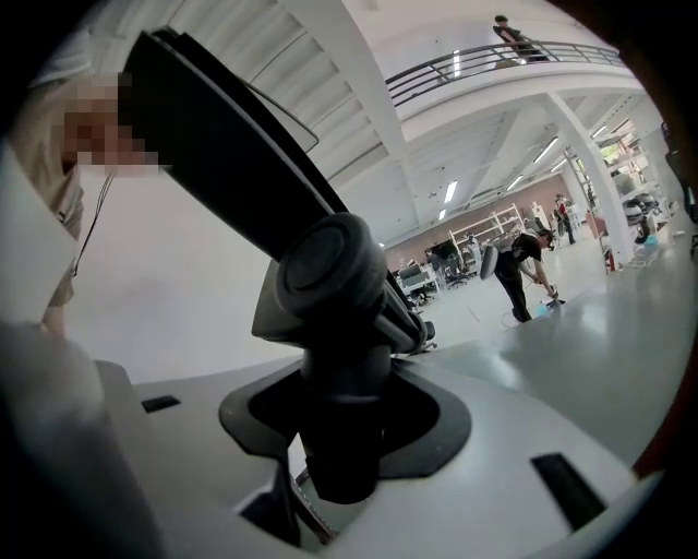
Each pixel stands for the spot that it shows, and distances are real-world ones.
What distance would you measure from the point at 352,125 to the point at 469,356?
2.63 m

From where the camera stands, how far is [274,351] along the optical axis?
92.0 cm

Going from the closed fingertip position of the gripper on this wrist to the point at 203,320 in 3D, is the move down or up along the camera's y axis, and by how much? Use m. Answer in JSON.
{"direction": "down", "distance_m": 0.160}

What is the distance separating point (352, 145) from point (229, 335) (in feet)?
7.15

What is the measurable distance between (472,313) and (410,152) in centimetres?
293.3

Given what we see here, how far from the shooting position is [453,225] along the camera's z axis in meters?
5.20

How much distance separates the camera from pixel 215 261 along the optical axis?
800mm

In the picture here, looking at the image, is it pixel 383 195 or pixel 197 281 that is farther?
pixel 383 195

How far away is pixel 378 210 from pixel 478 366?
3.56 meters

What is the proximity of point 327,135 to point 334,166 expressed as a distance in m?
0.51

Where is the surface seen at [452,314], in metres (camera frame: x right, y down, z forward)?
(2.144, 0.782, 3.072)

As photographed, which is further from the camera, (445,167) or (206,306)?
(445,167)

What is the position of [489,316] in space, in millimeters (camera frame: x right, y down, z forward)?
(2408, 664, 2297)

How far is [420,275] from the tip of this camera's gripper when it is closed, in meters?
4.66

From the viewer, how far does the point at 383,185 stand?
2687 millimetres

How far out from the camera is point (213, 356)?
0.62 meters

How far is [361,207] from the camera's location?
3316mm

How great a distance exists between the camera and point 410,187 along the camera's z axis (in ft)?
9.85

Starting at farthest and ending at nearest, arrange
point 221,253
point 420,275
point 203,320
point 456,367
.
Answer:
1. point 420,275
2. point 456,367
3. point 221,253
4. point 203,320

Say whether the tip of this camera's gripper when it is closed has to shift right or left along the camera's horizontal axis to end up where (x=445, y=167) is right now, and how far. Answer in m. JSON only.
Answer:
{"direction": "right", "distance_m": 1.887}

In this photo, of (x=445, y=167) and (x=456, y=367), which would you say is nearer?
(x=456, y=367)

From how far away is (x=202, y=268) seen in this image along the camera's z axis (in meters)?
0.72

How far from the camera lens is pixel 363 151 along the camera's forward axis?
1.79 metres

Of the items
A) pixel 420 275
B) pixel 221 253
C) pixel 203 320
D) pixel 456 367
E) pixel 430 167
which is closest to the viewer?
pixel 203 320

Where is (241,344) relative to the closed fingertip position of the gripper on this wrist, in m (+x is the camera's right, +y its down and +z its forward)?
(-0.580, 0.313, 0.664)

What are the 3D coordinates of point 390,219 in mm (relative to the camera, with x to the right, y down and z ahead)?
(1238, -1707, 4664)

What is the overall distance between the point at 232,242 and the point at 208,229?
0.17m
